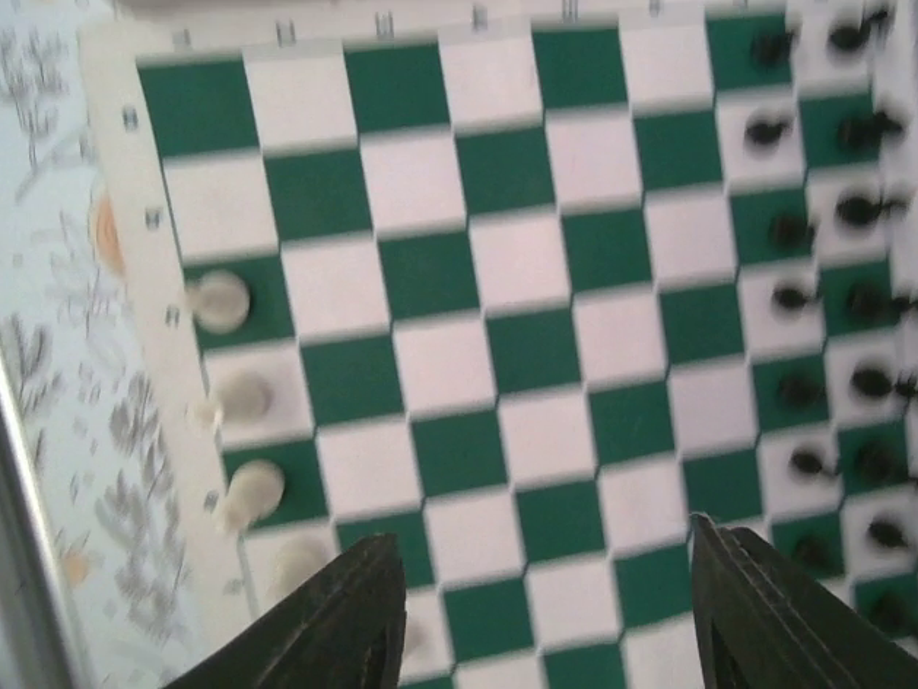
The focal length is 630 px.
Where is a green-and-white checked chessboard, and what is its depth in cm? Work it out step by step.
Location: (483, 196)
Edge pixels: (152, 375), (848, 316)
Span in the image = √((848 - 152)² + (375 - 316)²) = 698 px
Real span ≈ 29.2 cm
Distance from the camera = focal length × real span / span in the image = 630 × 29.2 / 698 = 26.4 cm
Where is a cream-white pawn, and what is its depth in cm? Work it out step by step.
Location: (256, 485)
Edge pixels: (235, 531), (269, 463)
Span in the image = √((269 - 235)² + (531 - 463)²) = 76 px
Real span ≈ 2.8 cm
Distance from the camera = focal length × real span / span in the image = 630 × 2.8 / 76 = 23.2 cm
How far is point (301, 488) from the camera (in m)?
0.252
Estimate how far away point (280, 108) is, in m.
0.240
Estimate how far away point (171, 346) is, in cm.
24.1
